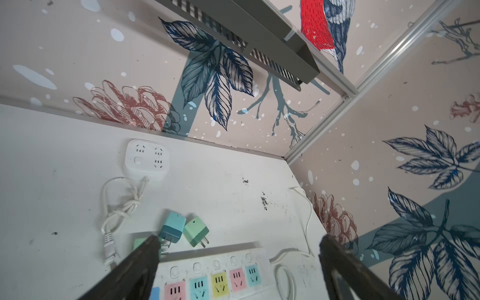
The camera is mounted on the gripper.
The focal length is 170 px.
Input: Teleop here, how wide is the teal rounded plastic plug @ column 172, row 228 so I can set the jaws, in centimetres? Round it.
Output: 4 cm
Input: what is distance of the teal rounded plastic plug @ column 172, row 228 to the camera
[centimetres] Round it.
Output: 34 cm
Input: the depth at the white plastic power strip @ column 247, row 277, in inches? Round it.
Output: 14 in
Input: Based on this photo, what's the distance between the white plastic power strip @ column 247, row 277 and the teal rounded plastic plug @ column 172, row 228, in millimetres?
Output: 186 mm
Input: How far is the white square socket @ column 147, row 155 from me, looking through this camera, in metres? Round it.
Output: 0.42 m
